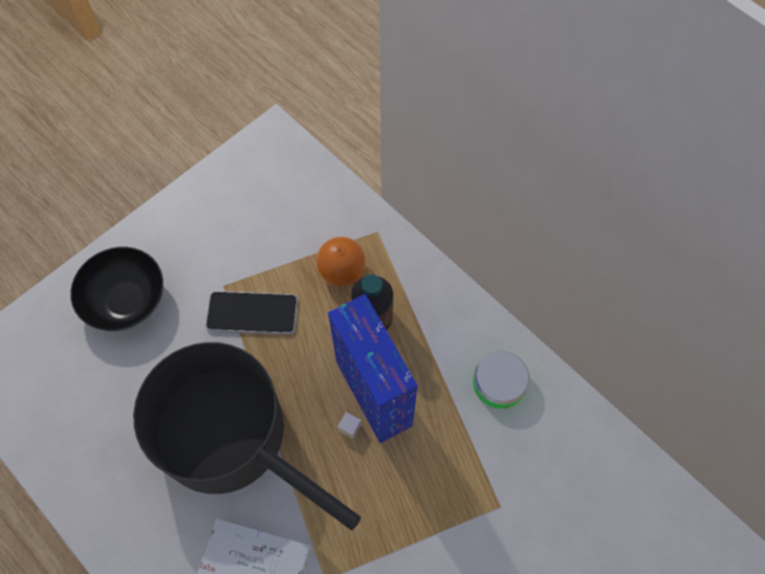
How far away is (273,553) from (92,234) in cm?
134.5

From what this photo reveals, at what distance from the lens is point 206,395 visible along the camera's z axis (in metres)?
1.250

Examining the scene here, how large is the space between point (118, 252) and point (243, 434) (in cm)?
36.8

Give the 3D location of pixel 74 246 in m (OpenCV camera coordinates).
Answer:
(-0.833, -0.110, 2.181)

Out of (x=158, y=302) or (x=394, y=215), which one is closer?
(x=158, y=302)

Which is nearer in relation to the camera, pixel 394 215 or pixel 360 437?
pixel 360 437

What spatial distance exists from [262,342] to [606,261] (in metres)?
0.672

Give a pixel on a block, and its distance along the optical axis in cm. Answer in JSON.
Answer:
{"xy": [349, 425], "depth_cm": 120.7}

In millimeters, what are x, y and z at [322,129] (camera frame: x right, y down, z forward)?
(-173, -455, 2334)

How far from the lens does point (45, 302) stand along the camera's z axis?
4.332 ft

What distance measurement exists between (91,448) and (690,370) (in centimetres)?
109.1

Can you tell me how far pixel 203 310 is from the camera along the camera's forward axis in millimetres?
1314

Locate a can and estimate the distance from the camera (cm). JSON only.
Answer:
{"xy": [501, 380], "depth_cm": 122.7}

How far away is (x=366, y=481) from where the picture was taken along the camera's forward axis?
1199mm

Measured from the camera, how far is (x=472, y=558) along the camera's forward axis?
1.155 metres

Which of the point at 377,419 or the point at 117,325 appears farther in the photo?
the point at 117,325

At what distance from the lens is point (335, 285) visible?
1.304 metres

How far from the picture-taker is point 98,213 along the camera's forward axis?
7.289 feet

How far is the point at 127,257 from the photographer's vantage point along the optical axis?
132.4 cm
